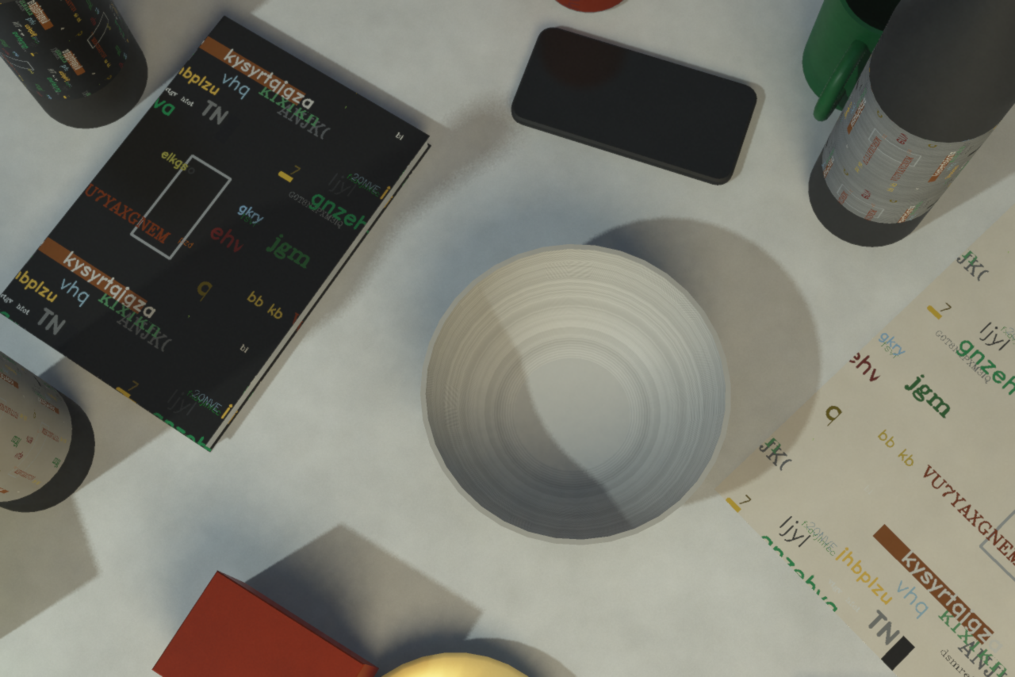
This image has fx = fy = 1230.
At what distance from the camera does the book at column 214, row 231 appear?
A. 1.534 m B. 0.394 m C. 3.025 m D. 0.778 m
D
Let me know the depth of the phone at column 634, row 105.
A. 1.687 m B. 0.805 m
B
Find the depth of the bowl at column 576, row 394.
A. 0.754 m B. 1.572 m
A
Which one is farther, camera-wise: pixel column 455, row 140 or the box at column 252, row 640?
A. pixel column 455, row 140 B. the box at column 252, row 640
A
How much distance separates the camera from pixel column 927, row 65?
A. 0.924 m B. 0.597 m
B
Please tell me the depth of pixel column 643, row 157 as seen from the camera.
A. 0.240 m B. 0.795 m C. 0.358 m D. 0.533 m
B
